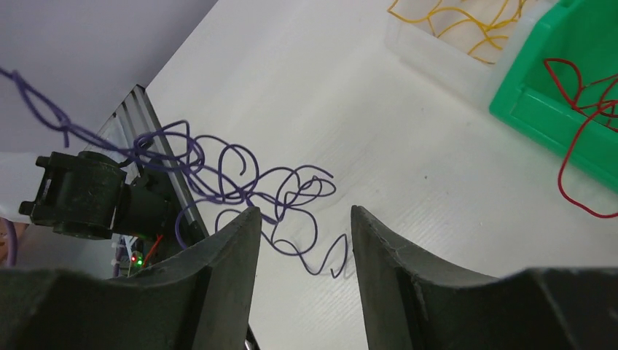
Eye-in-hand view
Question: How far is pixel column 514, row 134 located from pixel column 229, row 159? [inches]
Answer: 12.2 in

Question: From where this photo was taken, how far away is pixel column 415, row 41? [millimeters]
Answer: 273 mm

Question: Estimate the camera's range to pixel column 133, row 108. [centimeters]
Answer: 58.2 cm

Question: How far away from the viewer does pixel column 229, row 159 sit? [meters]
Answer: 0.408 m

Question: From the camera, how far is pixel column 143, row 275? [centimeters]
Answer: 6.8 cm

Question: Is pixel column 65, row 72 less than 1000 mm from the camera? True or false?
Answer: True

